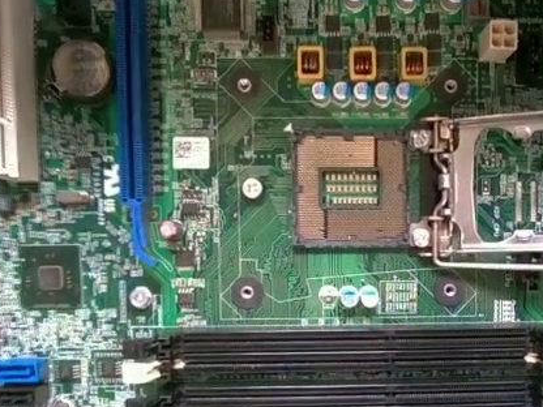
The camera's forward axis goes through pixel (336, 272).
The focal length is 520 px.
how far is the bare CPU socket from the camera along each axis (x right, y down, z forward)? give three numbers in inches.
0.2, -1.2, 7.4
